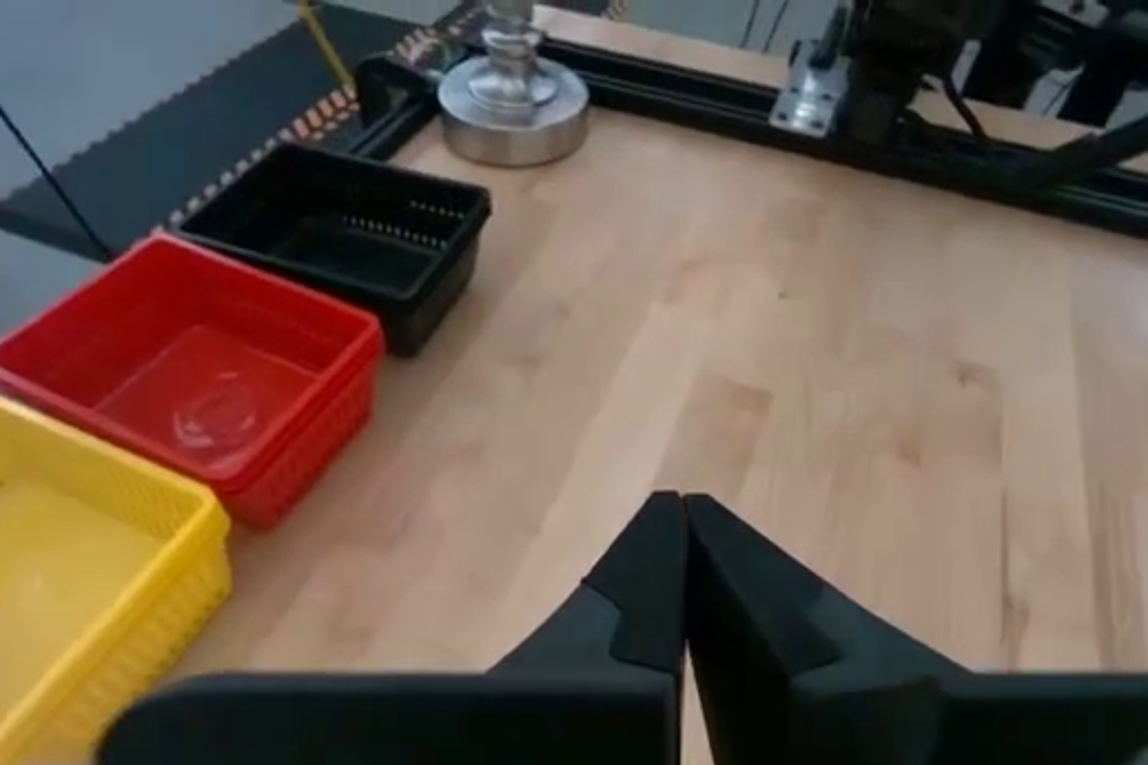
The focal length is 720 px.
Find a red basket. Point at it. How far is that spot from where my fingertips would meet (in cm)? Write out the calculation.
Where the fingertips would meet: at (681, 532), depth ≈ 11.0 cm
Red basket: at (193, 358), depth ≈ 41.5 cm
Forward = object depth - fingertip depth = 41.5 - 11.0 = 30.5 cm
Right of the fingertips ≈ -25.6 cm
Down from the fingertips ≈ -4.7 cm
Distance = √(forward² + right² + down²) = √(30.5² + (-25.6)² + (-4.7)²) = 40.1 cm
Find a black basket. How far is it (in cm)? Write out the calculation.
Pixel: (346, 222)
Opposite edges: (254, 167), (465, 285)
Apparent size = √((465 - 254)² + (285 - 167)²) = 242 px
Real size ≈ 15.6 cm
Distance = focal length · real size / apparent size = 720 · 15.6 / 242 = 46.4 cm
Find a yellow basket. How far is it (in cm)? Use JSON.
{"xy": [65, 564], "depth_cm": 32.7}
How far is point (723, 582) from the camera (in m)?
0.078
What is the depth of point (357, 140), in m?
0.553
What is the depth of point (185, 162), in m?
2.088
